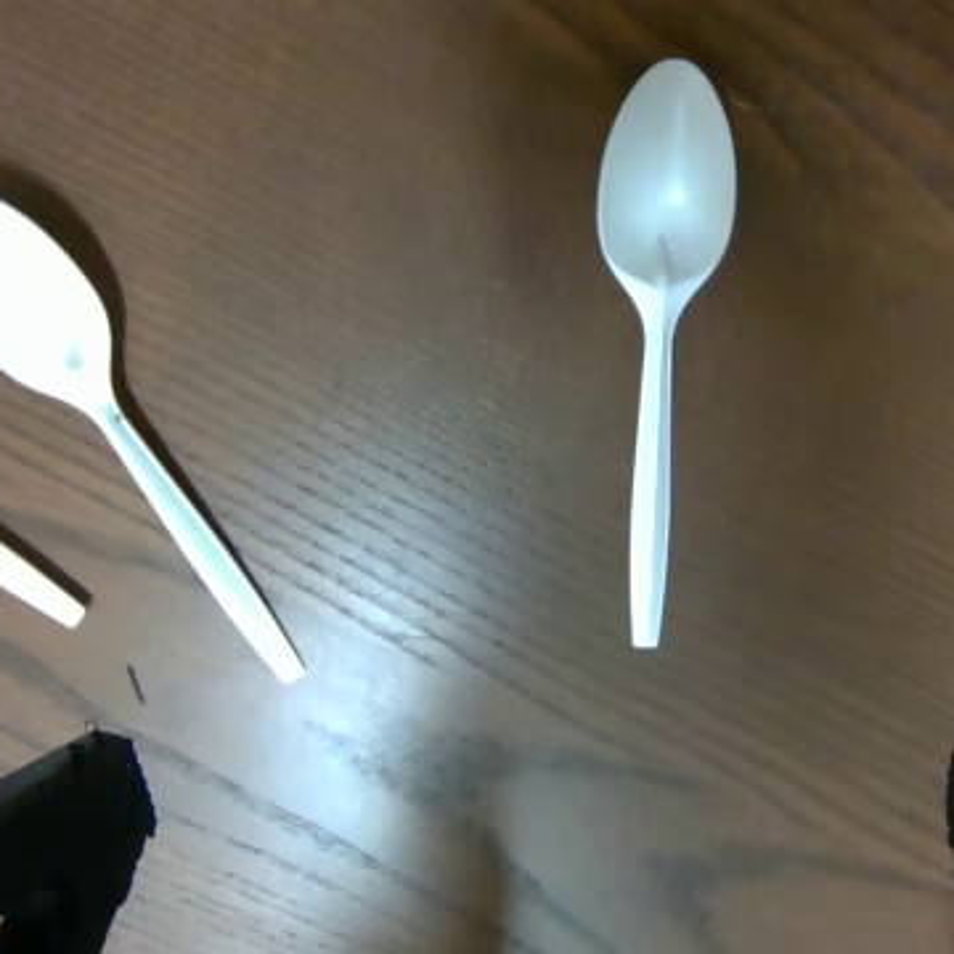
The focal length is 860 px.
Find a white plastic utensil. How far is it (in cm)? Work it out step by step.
Location: (669, 168)
Edges: (633, 639), (677, 63)
Size in the image = sqrt((677 - 633)^2 + (639 - 63)^2) = 578 px
Actual size: about 16.7 cm
Distance = focal length * actual size / size in the image = 860 * 16.7 / 578 = 24.8 cm
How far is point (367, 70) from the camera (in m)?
0.237
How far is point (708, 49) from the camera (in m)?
0.237
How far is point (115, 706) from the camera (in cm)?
27.6
